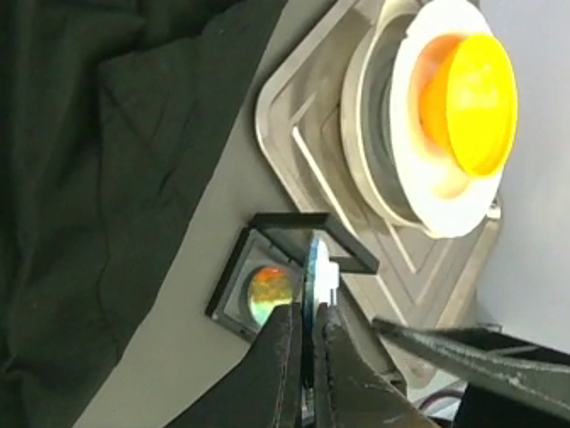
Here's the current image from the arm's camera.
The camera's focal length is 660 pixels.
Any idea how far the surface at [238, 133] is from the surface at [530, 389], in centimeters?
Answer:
Around 29.7 cm
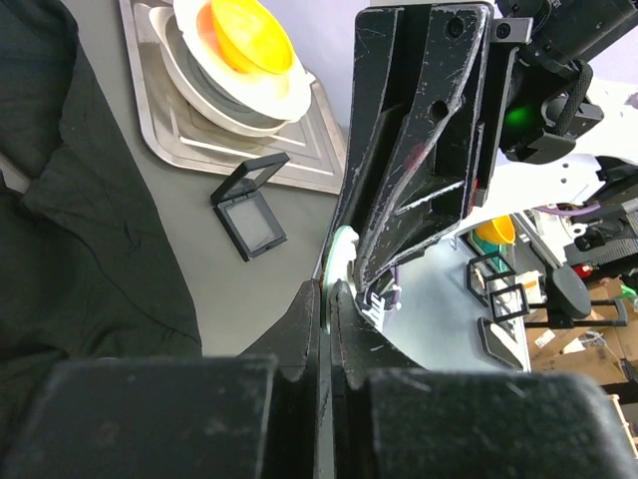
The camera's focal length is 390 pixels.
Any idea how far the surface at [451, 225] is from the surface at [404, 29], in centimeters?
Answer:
Around 9.4 cm
